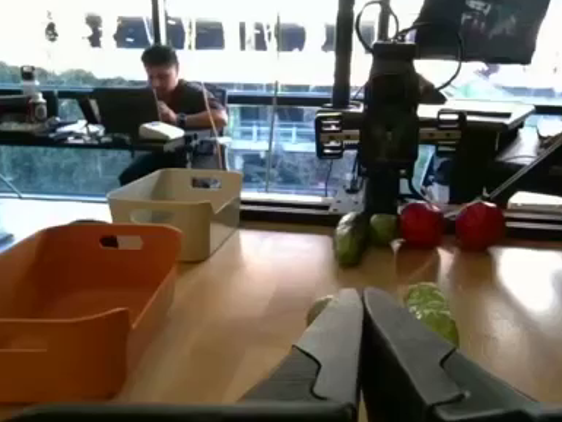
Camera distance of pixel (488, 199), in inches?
27.3 inches
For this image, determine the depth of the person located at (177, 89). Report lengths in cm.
252.4 centimeters
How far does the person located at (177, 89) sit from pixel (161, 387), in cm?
232.3 centimeters
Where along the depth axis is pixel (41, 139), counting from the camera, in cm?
210.6 centimeters
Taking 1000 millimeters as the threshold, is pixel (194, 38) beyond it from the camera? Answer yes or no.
Yes
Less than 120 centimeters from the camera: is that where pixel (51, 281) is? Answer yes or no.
Yes
